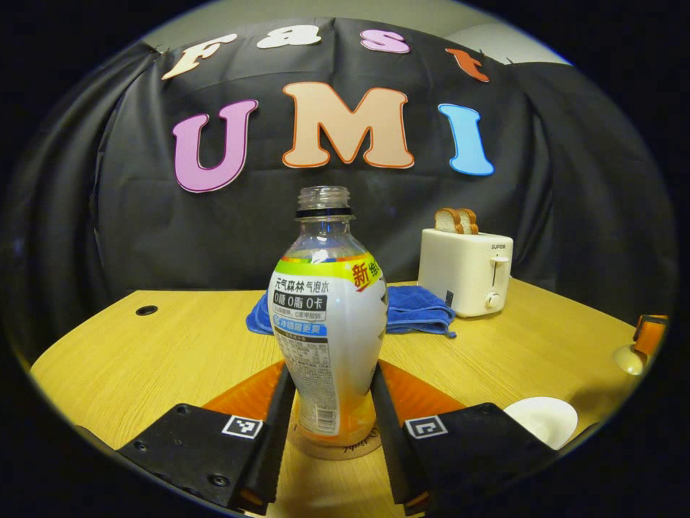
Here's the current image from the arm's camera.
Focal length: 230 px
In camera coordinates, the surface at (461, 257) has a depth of 35.6 cm.
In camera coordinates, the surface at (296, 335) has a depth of 8.8 cm.
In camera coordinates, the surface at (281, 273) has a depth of 9.3 cm.
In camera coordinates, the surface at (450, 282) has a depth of 38.5 cm.
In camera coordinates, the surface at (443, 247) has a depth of 41.4 cm.
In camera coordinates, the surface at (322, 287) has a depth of 8.5 cm.
